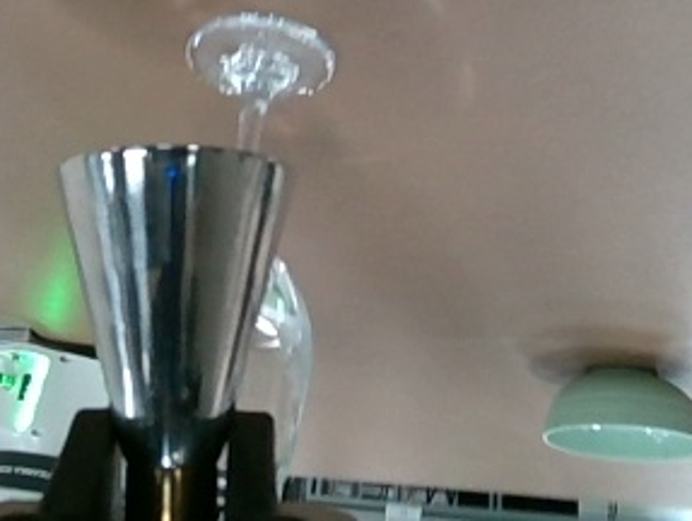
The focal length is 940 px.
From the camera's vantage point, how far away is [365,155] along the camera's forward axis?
517 millimetres

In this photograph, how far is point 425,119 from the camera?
0.47 meters

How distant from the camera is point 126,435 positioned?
146mm

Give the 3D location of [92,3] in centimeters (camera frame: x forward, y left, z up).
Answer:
(39.9, 11.3, 11.4)

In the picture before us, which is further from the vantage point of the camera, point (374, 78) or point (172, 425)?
point (374, 78)

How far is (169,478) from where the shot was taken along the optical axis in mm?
143

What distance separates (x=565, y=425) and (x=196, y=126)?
1.582 feet

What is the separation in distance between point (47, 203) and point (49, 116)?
0.417 feet

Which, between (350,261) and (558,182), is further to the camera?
(350,261)

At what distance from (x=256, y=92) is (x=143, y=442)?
324mm

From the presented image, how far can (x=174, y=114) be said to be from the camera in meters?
0.49

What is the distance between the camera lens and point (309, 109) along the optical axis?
475 millimetres

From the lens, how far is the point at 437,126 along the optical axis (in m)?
0.48

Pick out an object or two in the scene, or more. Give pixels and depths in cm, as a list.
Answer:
- shiny silver metal cup [169,283]: 14.1 cm

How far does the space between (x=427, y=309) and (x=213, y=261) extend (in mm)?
614

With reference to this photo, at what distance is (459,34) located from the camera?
1.326 feet

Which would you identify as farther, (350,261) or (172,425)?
(350,261)

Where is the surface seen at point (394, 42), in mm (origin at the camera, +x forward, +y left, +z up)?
(414, -21, 97)
